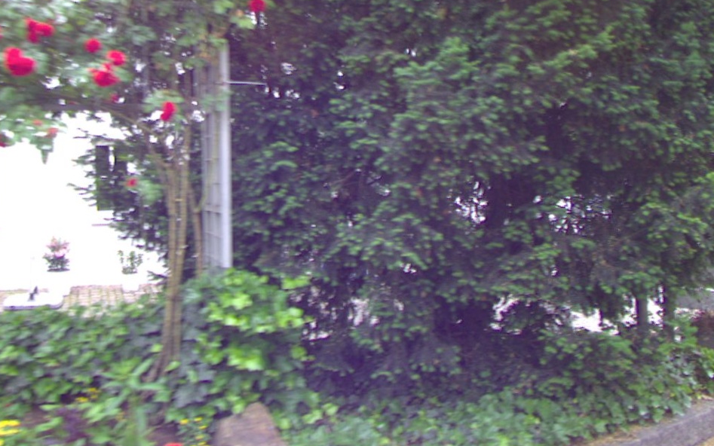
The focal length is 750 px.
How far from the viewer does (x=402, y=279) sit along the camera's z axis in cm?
456

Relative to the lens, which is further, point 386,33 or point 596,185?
point 596,185

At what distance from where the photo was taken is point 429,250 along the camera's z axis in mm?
3671

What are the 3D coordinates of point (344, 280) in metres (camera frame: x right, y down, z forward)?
(-0.08, 0.33, 4.56)

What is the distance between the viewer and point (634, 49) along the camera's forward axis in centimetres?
389

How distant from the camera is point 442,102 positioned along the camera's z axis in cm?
358

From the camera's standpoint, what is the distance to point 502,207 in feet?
14.7

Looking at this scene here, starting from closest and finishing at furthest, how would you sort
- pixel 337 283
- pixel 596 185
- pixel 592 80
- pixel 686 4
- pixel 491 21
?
pixel 491 21, pixel 592 80, pixel 686 4, pixel 596 185, pixel 337 283

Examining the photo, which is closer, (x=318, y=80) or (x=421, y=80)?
(x=421, y=80)

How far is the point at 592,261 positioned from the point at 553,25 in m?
1.46

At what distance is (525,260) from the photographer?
3.82m

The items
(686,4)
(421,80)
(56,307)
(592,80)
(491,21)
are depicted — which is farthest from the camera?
(56,307)

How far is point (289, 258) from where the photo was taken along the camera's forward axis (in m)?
3.97

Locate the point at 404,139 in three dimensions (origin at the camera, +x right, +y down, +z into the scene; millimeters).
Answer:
(199, -354, 3389)

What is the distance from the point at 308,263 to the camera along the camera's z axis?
4.06 metres

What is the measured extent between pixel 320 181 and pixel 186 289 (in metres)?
1.72

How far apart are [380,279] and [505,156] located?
3.81ft

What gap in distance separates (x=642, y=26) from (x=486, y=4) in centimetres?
72

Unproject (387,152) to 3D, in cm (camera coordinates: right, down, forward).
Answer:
(13, -31, 354)

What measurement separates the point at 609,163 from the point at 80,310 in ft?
26.2

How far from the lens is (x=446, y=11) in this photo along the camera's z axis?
366 centimetres

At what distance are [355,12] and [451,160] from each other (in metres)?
1.13

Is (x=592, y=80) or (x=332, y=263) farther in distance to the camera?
(x=332, y=263)
